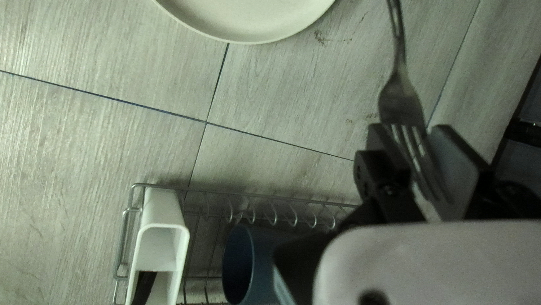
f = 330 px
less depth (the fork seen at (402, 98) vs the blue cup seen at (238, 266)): fork
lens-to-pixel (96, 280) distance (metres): 0.399
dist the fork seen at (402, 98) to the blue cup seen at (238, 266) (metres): 0.318
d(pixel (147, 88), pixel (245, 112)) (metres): 0.108
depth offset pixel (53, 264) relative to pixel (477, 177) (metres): 0.257
